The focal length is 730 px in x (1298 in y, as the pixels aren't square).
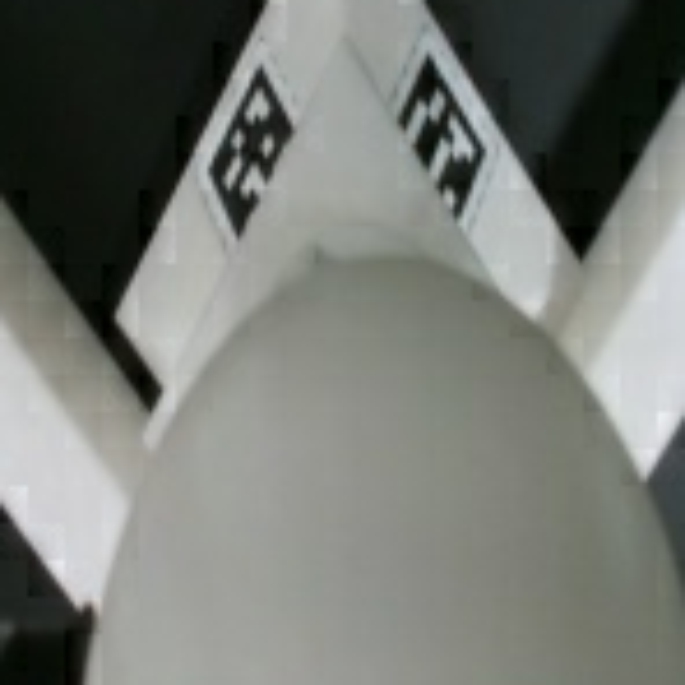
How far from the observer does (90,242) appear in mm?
192

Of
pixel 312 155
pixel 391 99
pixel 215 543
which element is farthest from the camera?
pixel 391 99

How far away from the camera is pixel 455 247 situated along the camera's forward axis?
13.0 cm

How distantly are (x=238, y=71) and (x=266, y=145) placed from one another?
15 mm

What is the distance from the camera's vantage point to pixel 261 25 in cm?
17.6

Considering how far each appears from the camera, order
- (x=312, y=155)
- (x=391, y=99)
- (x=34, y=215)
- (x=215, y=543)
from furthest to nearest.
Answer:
(x=34, y=215)
(x=391, y=99)
(x=312, y=155)
(x=215, y=543)

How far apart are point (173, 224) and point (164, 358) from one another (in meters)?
0.020

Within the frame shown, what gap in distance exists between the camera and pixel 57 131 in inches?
7.40

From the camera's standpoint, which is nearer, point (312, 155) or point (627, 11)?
point (312, 155)

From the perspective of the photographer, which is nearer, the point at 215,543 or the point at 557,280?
the point at 215,543

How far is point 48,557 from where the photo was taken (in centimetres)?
17.1

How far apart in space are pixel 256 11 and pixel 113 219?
49 mm

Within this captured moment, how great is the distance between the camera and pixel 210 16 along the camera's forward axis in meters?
0.184

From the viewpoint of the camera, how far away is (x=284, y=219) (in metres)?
0.129

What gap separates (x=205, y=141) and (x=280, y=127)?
0.021 meters

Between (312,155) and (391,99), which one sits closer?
(312,155)

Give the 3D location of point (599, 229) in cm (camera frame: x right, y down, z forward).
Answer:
(6.7, -1.7, 19.1)

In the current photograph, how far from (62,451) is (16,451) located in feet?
0.034

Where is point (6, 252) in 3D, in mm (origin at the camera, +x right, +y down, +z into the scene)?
(-82, -13, 179)

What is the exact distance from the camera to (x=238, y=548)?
70mm

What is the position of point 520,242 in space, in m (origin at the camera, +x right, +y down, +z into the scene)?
(0.044, -0.014, 0.179)

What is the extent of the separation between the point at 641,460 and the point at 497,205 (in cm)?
4.6

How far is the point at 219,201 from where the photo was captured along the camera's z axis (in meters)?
0.176
